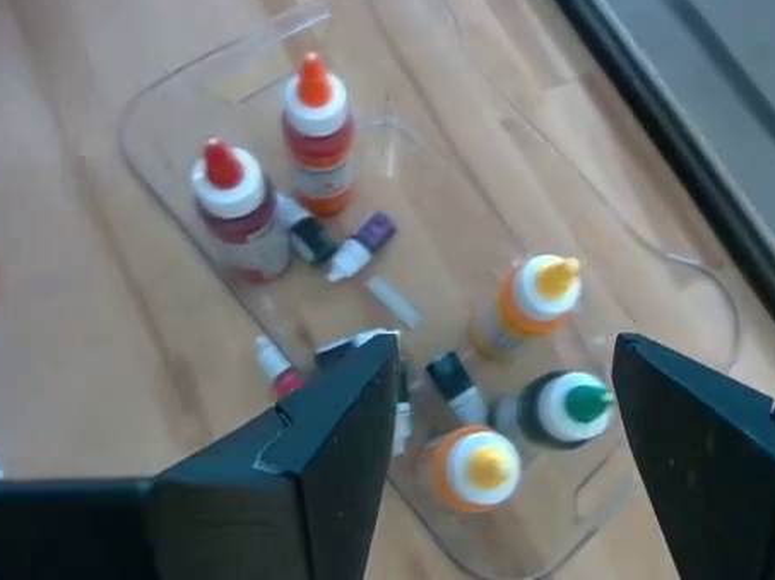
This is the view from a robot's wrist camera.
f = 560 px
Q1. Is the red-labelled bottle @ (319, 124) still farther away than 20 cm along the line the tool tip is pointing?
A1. no

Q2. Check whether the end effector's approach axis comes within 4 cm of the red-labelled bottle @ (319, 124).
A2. no

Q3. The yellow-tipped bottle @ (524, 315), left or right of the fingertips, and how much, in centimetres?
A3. right by 1.6 cm

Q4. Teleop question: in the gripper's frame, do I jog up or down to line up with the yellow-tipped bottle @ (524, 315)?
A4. down

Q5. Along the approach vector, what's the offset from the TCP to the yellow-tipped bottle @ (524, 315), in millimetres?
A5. about 134 mm

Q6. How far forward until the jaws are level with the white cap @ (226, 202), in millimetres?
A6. about 134 mm

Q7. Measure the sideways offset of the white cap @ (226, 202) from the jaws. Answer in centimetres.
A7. left by 11.1 cm

